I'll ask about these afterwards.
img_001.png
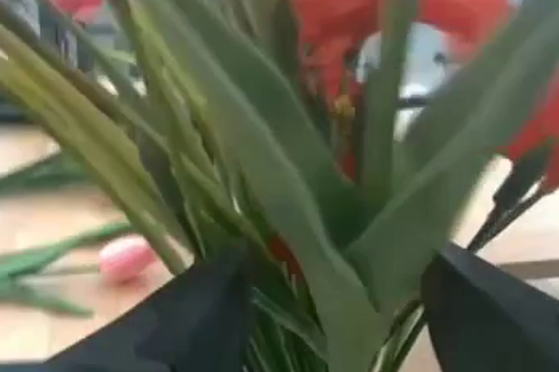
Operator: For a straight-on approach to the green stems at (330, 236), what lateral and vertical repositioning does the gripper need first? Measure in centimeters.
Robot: 0.3 cm left, 1.1 cm up
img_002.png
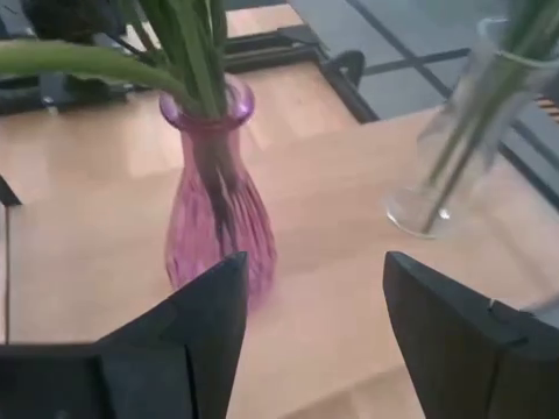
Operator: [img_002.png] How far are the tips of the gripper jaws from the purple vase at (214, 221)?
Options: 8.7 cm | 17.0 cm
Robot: 8.7 cm
